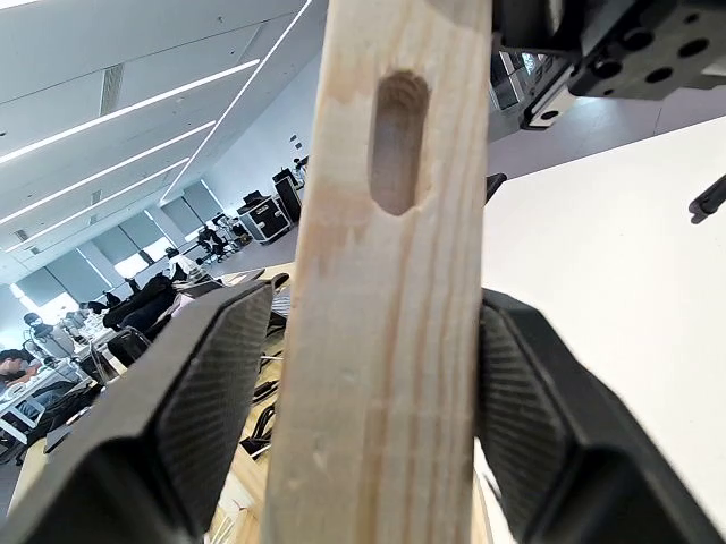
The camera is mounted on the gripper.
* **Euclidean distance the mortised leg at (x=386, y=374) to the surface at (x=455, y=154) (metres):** 0.052
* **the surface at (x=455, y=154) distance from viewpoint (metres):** 0.078
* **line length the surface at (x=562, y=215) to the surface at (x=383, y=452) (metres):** 0.694
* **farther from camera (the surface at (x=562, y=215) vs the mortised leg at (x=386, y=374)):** surface at (x=562, y=215)
